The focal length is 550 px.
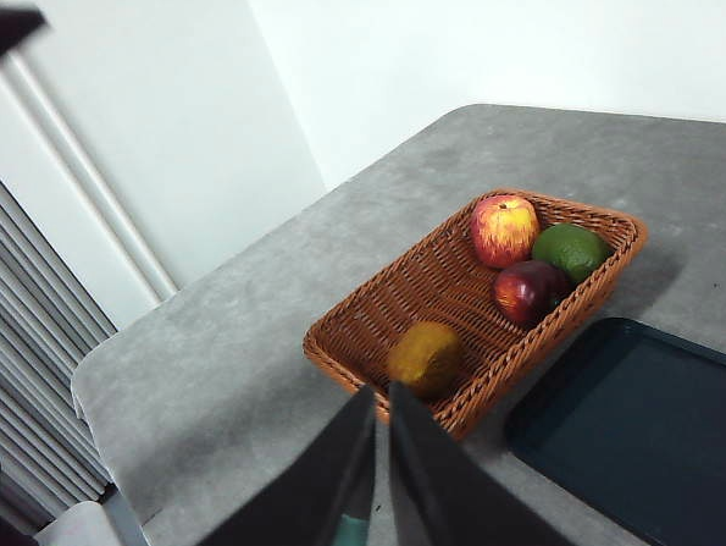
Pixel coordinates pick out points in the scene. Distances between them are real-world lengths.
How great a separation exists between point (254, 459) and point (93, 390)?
28.2cm

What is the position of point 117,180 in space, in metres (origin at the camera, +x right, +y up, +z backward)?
(-0.584, 0.222, -1.335)

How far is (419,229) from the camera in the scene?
72.1cm

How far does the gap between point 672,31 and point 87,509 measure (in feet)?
2.73

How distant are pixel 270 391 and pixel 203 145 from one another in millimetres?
999

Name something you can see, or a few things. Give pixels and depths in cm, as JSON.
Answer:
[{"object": "desk", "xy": [225, 369], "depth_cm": 61.9}, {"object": "green fruit", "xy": [574, 251], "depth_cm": 48.5}, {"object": "wicker basket", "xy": [382, 309], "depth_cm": 55.6}, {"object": "red-yellow apple", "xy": [504, 229], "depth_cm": 53.7}, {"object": "dark red fruit", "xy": [528, 291], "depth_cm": 46.8}]

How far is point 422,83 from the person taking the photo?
1.06 meters

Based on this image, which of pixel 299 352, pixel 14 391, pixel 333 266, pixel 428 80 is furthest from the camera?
pixel 14 391

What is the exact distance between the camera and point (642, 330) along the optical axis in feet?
1.52

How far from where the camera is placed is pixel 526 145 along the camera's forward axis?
80.0cm

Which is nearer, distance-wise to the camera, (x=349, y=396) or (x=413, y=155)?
(x=349, y=396)

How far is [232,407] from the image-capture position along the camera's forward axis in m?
0.57

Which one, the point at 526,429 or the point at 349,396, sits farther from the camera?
the point at 349,396

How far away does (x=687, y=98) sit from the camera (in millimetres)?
700

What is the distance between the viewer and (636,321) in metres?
0.47

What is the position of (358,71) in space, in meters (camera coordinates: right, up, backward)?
(-0.010, 0.438, -1.195)

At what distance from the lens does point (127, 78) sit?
1.27 meters

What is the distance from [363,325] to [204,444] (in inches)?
7.46
